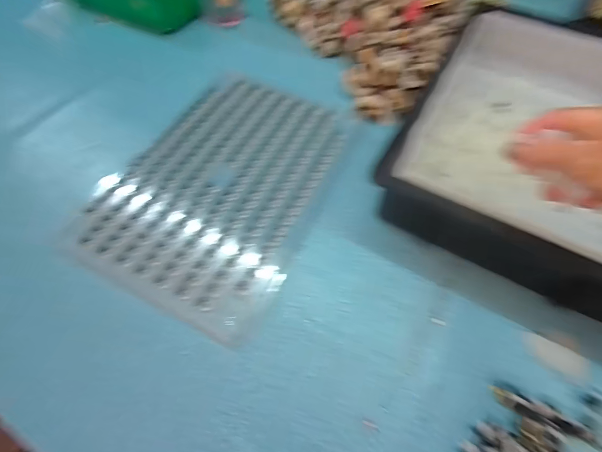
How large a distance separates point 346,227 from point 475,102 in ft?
1.06

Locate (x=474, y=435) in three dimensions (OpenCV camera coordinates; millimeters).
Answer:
(154, 186, 280)

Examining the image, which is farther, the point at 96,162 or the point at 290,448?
the point at 96,162

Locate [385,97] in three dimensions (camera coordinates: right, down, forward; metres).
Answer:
(0.133, -0.203, 0.494)

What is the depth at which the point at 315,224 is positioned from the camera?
1.307 ft

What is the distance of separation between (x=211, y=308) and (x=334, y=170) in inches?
9.58

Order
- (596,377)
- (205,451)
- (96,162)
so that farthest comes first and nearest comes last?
(96,162), (596,377), (205,451)

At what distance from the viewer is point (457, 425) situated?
28.5 cm

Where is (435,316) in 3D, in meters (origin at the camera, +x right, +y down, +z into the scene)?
(0.144, 0.096, 0.336)

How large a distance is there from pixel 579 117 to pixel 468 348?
22.7 cm

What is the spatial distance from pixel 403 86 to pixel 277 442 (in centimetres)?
50.5

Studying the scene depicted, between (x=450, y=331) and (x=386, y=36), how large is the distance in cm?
46.0

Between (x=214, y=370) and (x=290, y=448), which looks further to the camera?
(x=214, y=370)

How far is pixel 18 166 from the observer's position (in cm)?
38.8

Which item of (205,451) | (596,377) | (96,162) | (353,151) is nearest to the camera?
(205,451)

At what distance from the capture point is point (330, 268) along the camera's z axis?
14.50 inches

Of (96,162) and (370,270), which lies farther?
(96,162)

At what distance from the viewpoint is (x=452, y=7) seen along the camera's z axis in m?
0.54

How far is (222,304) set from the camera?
1.115 ft

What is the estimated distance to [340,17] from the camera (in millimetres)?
566

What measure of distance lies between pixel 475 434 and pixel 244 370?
21.8cm

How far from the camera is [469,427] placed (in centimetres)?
28.4

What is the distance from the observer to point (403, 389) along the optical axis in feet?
0.99
